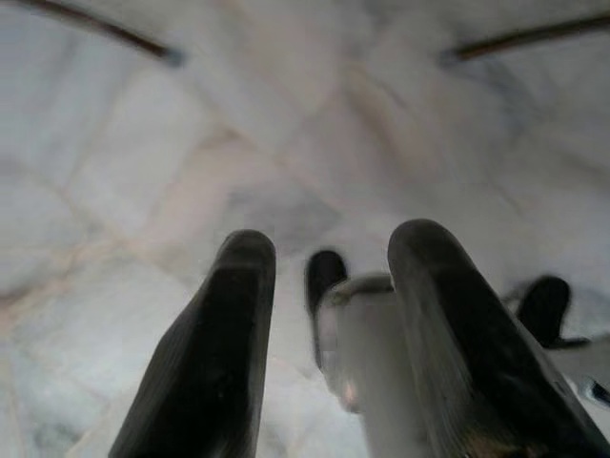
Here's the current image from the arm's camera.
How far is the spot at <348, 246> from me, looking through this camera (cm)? About 63.6 centimeters.
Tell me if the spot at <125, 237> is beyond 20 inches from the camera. yes
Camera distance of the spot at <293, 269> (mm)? It's 636 millimeters away.
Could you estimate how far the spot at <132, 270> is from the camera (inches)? Depth: 25.0 inches.
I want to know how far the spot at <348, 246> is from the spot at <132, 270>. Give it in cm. Roughly 35.5 centimeters.
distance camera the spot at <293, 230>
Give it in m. 0.635 meters.
